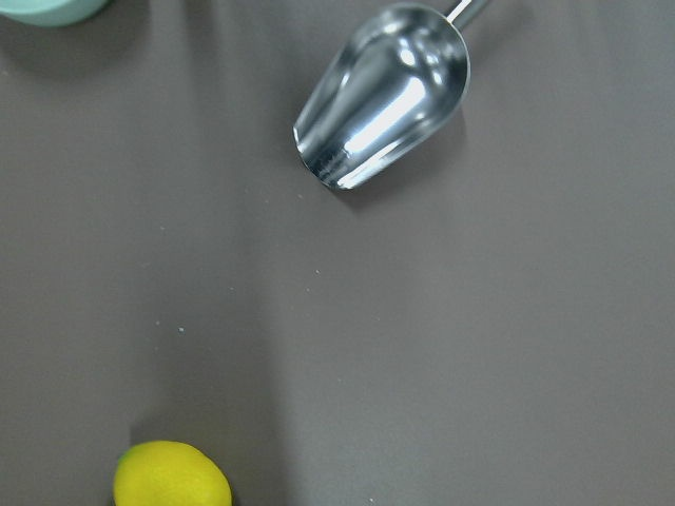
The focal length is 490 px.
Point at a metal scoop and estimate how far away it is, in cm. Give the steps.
Pixel: (390, 90)
Edges: (346, 46), (445, 122)
Size in pixels = sqrt((445 - 346)^2 + (122 - 46)^2) = 125 px
Real size ≈ 9.5 cm
Distance from the camera = focal length * real size / size in pixels = 490 * 9.5 / 125 = 37.2 cm
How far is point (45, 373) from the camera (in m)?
0.388
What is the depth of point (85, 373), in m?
0.387
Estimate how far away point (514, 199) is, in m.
0.388
